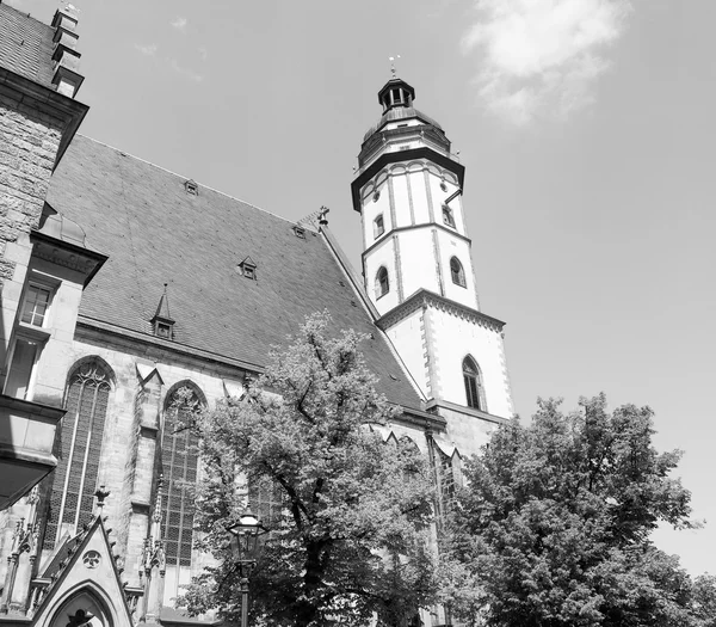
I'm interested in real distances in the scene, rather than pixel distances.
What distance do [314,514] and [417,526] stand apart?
2.62 m

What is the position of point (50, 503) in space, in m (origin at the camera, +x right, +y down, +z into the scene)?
(-6.40, 3.95, 15.34)

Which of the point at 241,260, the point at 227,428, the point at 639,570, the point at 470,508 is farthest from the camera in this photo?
the point at 241,260

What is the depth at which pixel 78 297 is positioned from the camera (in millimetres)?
10789

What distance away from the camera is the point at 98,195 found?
936 inches

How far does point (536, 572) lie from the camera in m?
15.7

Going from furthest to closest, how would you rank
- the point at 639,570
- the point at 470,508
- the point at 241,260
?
1. the point at 241,260
2. the point at 470,508
3. the point at 639,570

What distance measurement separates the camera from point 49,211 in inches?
428

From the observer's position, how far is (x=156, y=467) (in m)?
17.1

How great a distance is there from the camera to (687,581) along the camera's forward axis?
16.5m

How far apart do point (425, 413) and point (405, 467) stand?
10122mm

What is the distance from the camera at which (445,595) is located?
14.4 meters

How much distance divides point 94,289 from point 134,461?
201 inches

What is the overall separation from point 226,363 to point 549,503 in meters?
8.93

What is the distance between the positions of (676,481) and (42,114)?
49.9 ft

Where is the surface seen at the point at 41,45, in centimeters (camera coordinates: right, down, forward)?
(-563, -475, 1308)

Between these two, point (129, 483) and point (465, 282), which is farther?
point (465, 282)

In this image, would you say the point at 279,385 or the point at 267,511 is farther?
the point at 267,511

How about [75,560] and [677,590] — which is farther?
[677,590]

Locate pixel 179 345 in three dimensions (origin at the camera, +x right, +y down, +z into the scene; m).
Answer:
(-4.61, 0.83, 19.05)

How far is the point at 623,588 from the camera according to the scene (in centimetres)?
1511

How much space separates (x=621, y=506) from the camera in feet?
56.3

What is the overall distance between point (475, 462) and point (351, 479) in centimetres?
743
